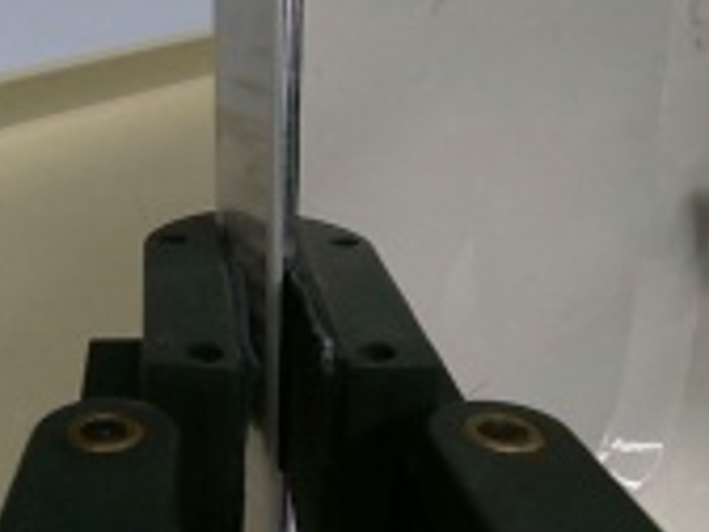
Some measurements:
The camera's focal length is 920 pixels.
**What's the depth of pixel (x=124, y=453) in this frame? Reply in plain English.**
About 69 millimeters from the camera.

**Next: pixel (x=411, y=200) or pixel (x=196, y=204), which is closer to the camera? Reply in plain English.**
It looks like pixel (x=411, y=200) is nearer.

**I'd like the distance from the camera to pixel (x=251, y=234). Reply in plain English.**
The depth is 100 millimeters.

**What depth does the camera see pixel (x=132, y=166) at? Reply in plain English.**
Somewhere near 238 millimeters.

